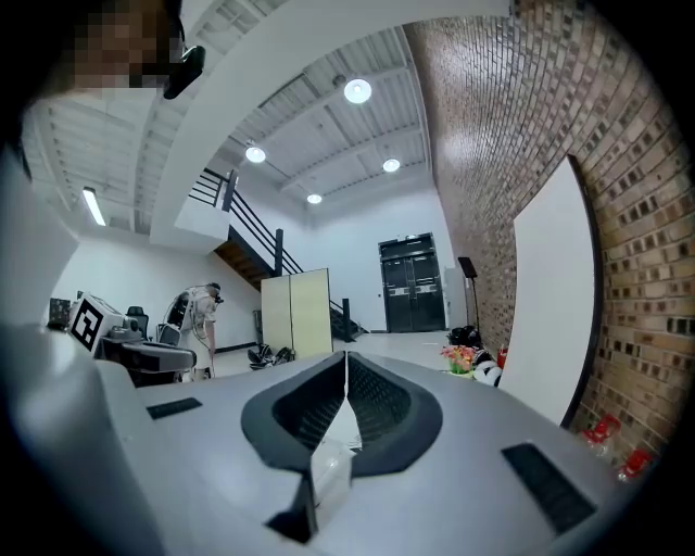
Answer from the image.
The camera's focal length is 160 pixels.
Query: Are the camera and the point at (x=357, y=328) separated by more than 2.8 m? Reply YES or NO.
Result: YES
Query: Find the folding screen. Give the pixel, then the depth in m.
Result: (x=294, y=313), 3.06 m
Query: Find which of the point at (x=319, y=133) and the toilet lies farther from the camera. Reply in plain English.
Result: The camera can't see the toilet from here.
